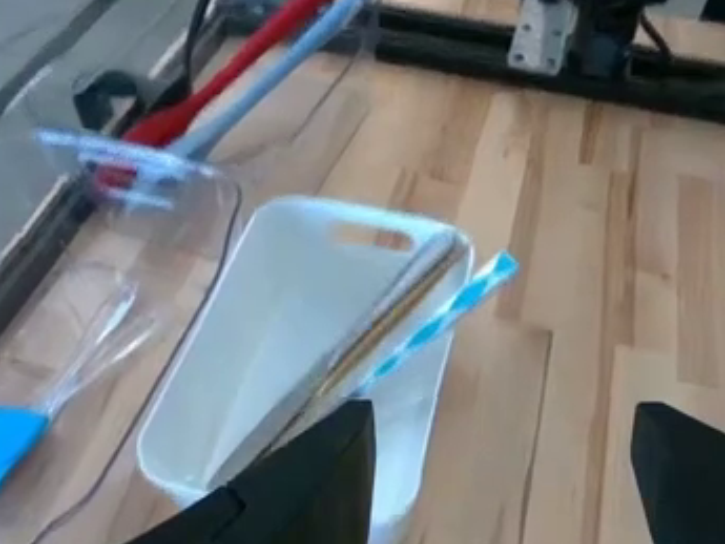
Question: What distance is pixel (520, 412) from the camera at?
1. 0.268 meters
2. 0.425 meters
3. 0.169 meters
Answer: 2. 0.425 meters

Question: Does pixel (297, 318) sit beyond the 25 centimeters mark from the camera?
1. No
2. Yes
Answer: 2. Yes

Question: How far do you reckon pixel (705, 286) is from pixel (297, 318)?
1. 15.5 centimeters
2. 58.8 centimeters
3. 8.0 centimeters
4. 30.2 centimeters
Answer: 4. 30.2 centimeters

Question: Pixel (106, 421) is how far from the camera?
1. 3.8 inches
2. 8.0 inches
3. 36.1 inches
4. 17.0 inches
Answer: 4. 17.0 inches

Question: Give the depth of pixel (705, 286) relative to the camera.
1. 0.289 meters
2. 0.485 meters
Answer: 2. 0.485 meters

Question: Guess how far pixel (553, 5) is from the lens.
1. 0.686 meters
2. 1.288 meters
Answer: 1. 0.686 meters

